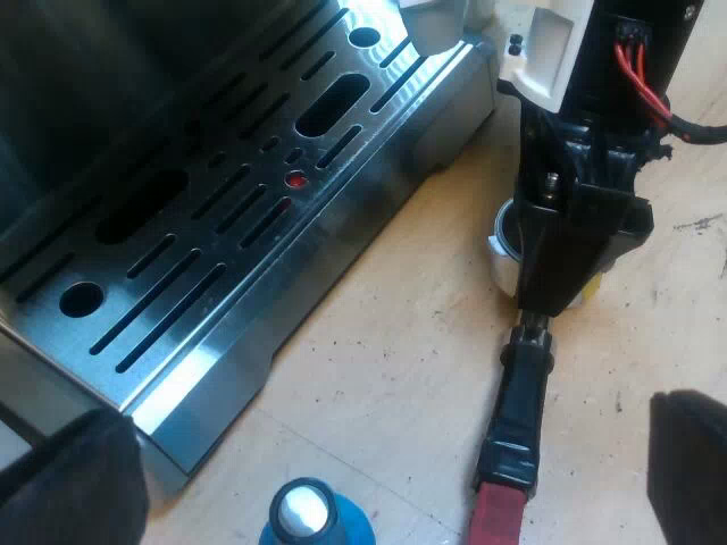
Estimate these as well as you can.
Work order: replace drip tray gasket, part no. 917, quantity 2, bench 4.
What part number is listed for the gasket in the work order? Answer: Part no. 917
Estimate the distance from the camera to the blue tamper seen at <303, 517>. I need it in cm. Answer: 24.6 centimetres
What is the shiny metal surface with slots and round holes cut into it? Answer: A drip tray grate
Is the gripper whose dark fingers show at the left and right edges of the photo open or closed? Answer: The gripper is open.
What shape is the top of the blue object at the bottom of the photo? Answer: The top of the blue object is round.
